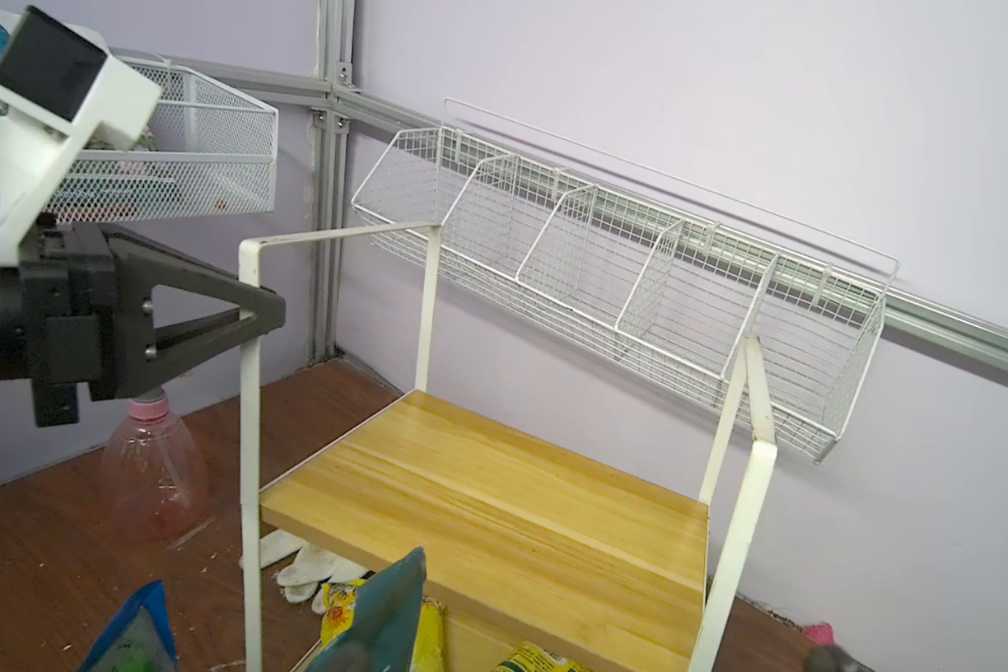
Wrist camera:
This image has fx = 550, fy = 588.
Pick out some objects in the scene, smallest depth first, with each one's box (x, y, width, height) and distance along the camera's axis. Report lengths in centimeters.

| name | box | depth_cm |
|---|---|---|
| clear plastic bottle | [101, 390, 108, 152] | 53.1 |
| white glove | [276, 542, 91, 72] | 56.0 |

